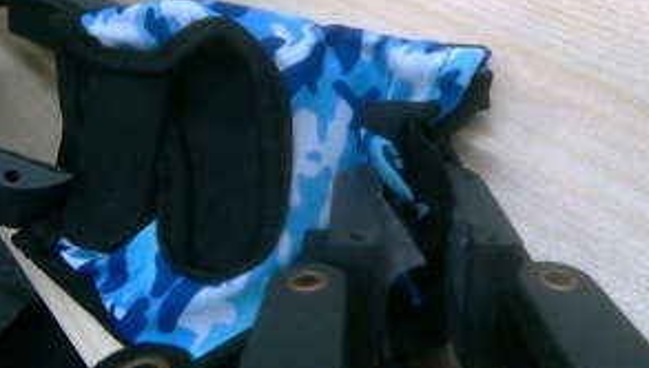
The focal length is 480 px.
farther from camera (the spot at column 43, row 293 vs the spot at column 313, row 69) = spot at column 43, row 293
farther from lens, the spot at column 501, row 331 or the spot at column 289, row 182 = spot at column 289, row 182
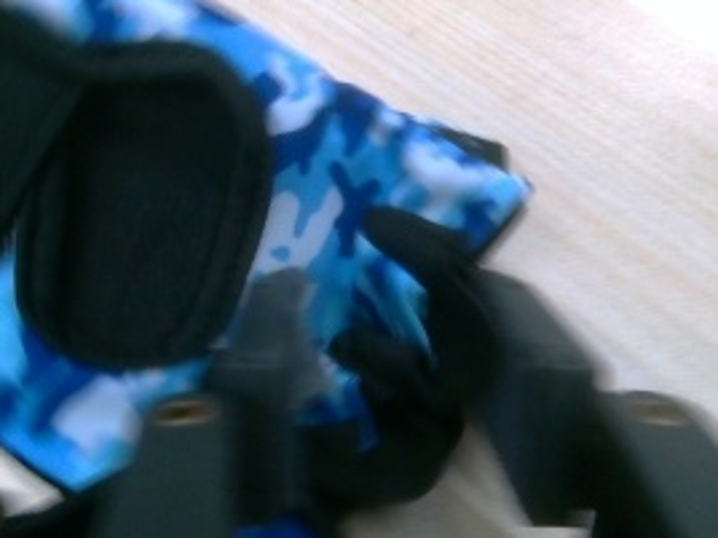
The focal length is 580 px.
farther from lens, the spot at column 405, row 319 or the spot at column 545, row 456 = spot at column 405, row 319
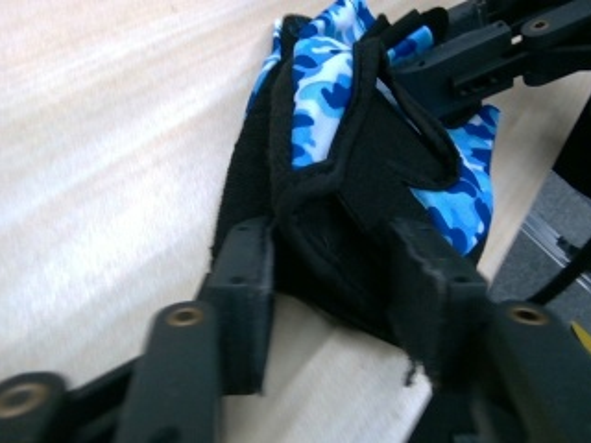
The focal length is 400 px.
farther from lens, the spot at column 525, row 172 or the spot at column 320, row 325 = spot at column 525, row 172
